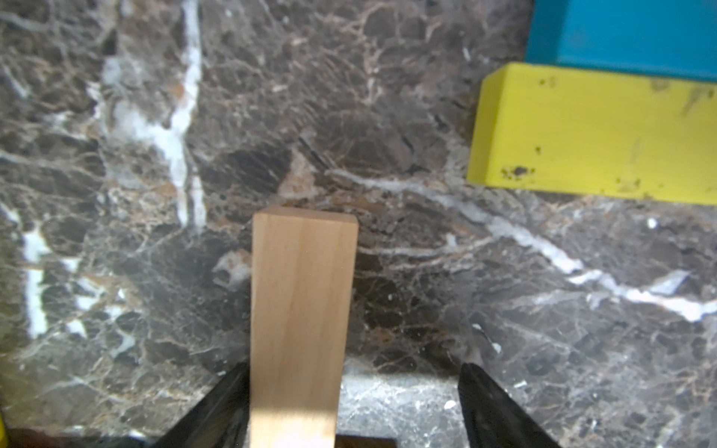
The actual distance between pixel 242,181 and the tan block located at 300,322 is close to 45 millimeters.
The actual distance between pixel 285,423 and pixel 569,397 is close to 113 millimeters.
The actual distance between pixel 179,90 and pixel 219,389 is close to 85 millimeters.
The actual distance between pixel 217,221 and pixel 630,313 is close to 154 millimeters.
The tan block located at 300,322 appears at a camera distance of 77 millimeters.
